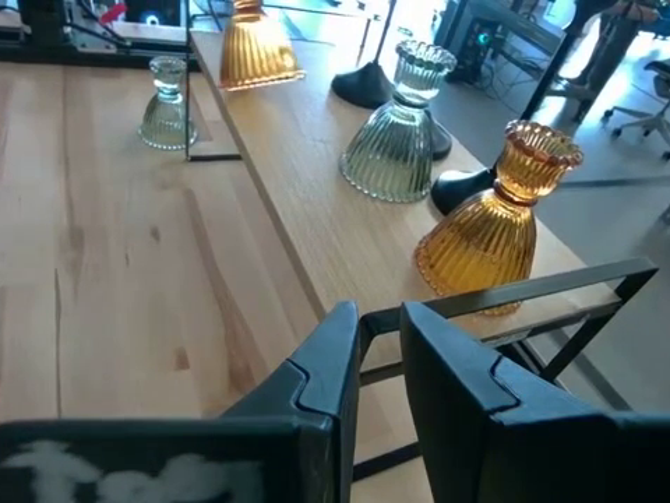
Prompt: Any idea how far the point at 639,379 is from the point at 159,479, in millimeters? Return JSON.
Response: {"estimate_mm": 1987}

Prompt: Assess if the point at 385,411 is at a larger distance from the camera than the point at 639,379. Return JSON.
Response: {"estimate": false}

Prompt: Please report the distance between the lens and the point at 52,41. Use millimeters. Return JSON.
Response: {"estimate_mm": 623}

Prompt: Give the depth of the point at 159,479 relative to the camera. Use millimeters. Return JSON.
Response: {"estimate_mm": 34}

Prompt: Is the point at 330,164 or the point at 441,115 the nearer one? Return JSON.
Response: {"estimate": "point at 330,164"}

